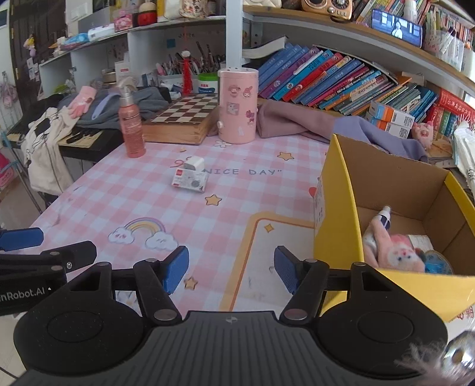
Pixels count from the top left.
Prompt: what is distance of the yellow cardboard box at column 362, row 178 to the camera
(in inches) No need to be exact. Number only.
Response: 12

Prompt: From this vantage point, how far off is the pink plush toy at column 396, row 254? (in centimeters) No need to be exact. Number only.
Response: 21

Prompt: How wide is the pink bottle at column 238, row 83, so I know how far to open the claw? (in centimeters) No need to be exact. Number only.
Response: 8

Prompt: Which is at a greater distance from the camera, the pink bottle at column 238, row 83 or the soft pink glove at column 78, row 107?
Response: soft pink glove

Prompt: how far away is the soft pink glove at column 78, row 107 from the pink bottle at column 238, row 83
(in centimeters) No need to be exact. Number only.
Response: 56

